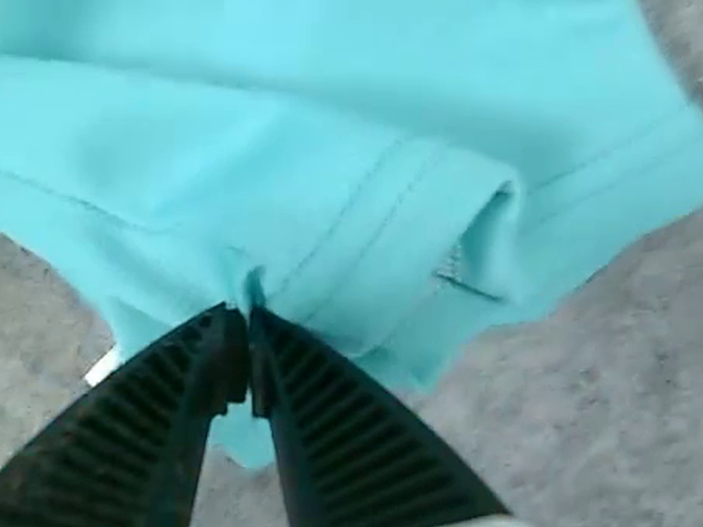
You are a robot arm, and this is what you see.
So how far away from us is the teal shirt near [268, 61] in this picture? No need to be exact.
16 centimeters
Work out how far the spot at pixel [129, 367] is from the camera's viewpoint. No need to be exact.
11 centimeters
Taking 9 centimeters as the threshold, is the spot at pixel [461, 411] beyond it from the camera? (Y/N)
Y
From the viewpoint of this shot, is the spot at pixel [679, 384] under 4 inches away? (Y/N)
N
